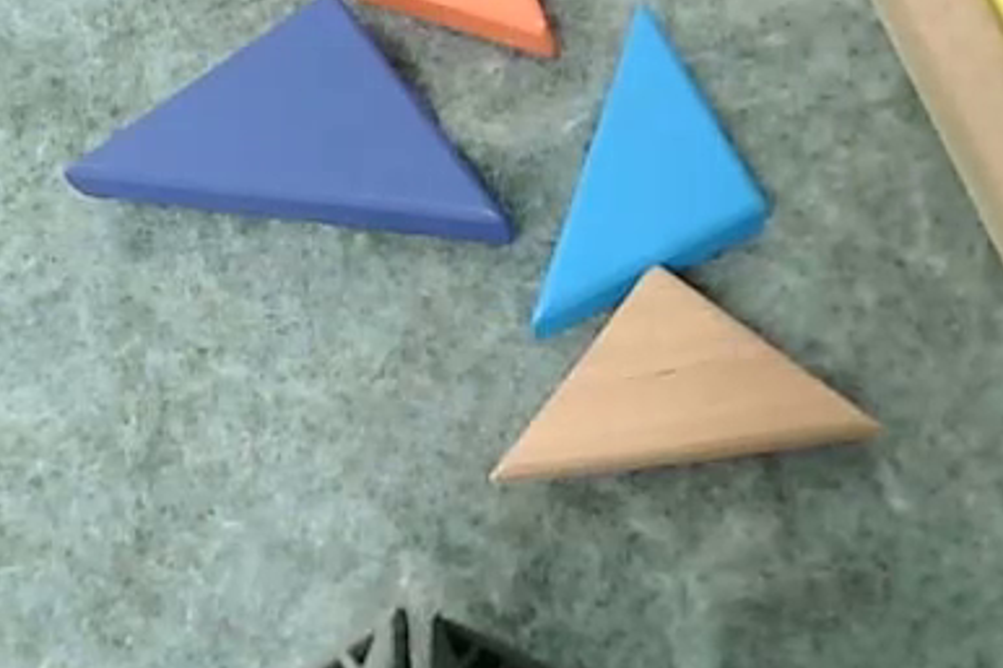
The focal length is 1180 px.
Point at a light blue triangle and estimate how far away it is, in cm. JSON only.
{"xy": [648, 180], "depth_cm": 15.0}
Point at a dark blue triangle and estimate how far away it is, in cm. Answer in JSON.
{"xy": [302, 128], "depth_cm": 15.9}
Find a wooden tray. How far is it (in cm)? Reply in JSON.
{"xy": [978, 180], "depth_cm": 14.6}
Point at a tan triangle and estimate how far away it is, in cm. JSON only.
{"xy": [687, 391], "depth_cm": 14.5}
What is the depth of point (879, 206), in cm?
15.1
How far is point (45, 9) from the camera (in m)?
0.182
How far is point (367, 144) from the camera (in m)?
0.156
